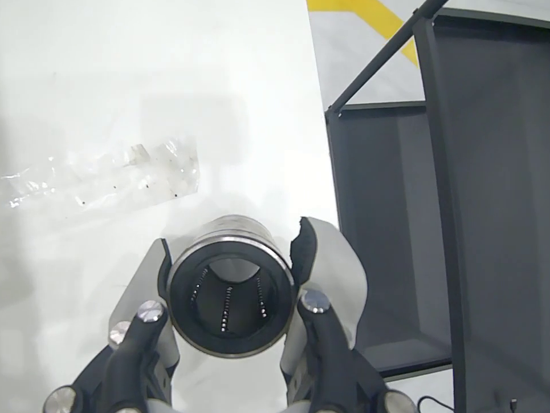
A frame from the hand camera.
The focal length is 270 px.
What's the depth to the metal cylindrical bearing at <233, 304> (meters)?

0.128 m

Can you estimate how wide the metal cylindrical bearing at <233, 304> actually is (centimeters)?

4.9 cm

